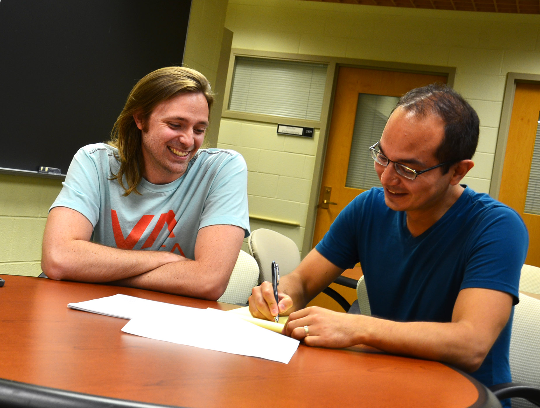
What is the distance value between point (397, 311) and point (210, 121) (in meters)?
2.77

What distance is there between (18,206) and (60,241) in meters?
1.58

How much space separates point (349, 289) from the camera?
4180 millimetres

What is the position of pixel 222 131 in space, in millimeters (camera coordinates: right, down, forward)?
(-524, -798, 5430)

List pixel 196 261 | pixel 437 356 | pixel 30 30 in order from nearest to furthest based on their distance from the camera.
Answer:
pixel 437 356
pixel 196 261
pixel 30 30

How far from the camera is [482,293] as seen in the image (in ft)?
3.60

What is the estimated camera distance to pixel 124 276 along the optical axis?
136 centimetres

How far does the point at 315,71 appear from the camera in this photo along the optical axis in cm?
521

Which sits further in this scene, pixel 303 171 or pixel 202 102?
pixel 303 171

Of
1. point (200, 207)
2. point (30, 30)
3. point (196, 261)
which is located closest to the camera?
point (196, 261)

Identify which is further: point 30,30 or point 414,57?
point 414,57

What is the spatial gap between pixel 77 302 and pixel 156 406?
554mm

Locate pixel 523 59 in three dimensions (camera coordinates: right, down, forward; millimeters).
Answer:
(2363, -1344, 4574)

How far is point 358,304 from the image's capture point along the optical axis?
7.35ft

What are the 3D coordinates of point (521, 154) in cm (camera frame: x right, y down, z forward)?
(236, -47, 461)

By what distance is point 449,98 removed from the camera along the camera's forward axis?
127cm

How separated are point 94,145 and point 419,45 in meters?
4.01

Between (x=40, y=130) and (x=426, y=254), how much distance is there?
7.49 ft

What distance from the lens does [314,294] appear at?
1.55 m

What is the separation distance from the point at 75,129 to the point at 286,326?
2.39m

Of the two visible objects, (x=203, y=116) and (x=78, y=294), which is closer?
(x=78, y=294)

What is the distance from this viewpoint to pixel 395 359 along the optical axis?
0.99 m

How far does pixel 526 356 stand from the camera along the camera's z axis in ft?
4.93
